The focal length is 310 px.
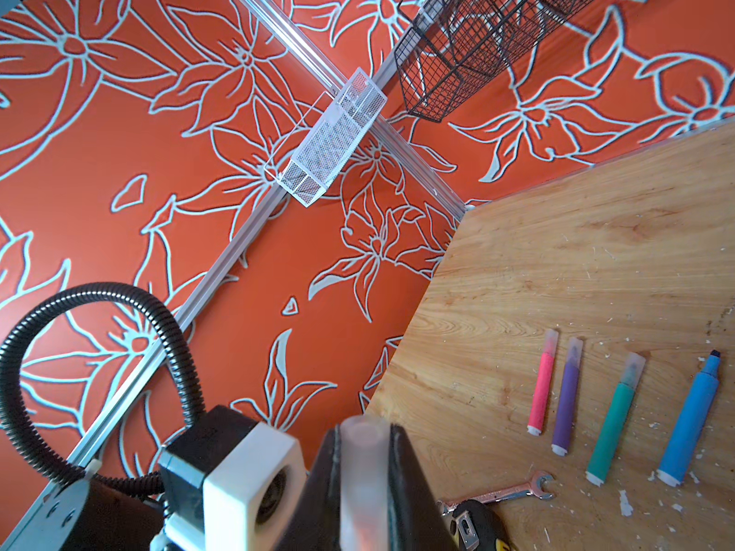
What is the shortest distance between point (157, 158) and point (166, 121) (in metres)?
0.075

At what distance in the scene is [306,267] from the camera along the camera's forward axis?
0.710 metres

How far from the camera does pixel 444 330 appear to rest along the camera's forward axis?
637 mm

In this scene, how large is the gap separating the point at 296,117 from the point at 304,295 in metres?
0.394

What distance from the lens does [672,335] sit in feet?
1.082

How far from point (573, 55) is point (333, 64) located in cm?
49.8

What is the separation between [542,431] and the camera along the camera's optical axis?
380mm

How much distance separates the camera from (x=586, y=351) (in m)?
0.391

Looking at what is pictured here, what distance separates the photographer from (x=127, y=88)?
581 millimetres

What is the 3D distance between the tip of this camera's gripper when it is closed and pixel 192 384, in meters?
0.100

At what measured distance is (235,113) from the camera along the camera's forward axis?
664 mm

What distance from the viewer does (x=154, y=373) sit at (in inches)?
22.68

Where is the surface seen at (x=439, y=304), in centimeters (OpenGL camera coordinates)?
(16.4, -6.1, -71.0)

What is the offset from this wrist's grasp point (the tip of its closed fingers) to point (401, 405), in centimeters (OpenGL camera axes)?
(6.8, -19.0, -51.7)

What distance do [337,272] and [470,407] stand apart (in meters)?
0.400

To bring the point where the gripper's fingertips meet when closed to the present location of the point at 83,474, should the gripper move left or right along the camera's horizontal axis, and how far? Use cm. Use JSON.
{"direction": "left", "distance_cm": 14.8}

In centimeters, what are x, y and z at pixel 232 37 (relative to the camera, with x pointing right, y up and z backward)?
(-30.0, 49.5, -66.9)

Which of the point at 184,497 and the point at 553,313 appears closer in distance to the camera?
the point at 184,497

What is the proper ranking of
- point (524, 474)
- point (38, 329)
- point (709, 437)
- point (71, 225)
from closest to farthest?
point (38, 329), point (709, 437), point (524, 474), point (71, 225)

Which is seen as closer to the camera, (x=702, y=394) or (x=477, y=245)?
(x=702, y=394)

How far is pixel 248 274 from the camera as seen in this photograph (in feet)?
2.154

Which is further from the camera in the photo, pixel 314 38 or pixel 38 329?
pixel 314 38

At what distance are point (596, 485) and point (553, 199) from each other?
1.519ft

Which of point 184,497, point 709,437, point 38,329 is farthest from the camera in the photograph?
point 709,437

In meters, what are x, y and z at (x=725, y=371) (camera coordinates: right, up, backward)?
(0.325, -0.081, -0.285)

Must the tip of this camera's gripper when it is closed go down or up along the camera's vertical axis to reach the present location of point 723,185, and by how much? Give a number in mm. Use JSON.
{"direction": "up", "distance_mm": 150}

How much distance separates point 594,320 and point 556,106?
36.9cm
